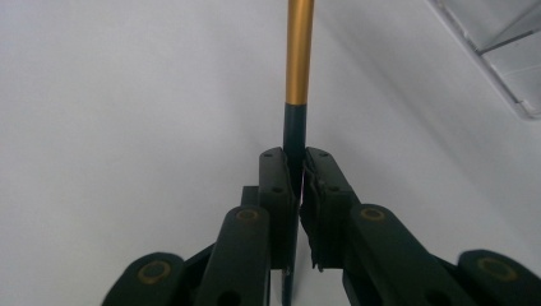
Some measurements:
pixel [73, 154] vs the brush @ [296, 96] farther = pixel [73, 154]
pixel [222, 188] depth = 14.4 cm
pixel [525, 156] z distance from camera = 13.4 cm
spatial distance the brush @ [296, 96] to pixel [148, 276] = 5.6 cm
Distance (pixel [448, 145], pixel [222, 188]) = 11.5 cm
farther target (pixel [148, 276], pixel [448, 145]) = pixel [448, 145]
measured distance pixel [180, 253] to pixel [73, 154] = 7.7 cm
